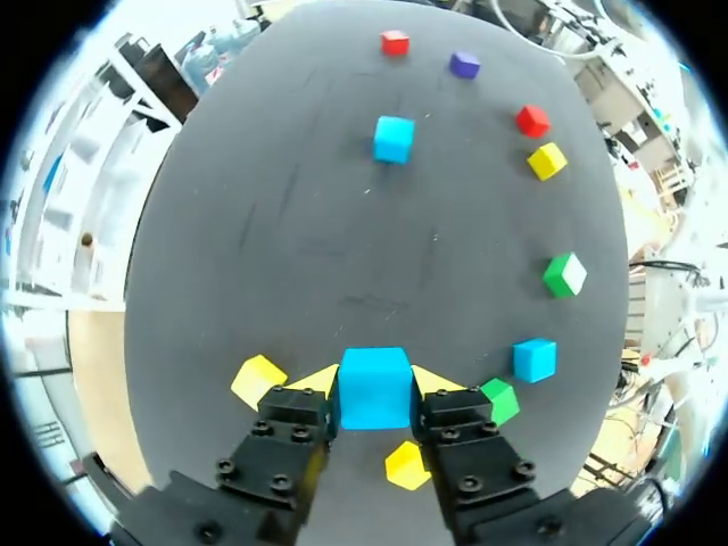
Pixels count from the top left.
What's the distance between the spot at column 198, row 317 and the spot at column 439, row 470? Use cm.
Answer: Roughly 22.7 centimetres.
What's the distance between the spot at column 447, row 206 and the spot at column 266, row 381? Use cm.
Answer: Roughly 20.5 centimetres.
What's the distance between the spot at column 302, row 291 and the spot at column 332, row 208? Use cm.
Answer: Roughly 7.4 centimetres.
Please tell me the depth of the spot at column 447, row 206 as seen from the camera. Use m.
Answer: Roughly 0.198 metres.
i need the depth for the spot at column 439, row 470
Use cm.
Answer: Roughly 4.9 centimetres.
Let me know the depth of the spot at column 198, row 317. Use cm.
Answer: Roughly 18.0 centimetres.
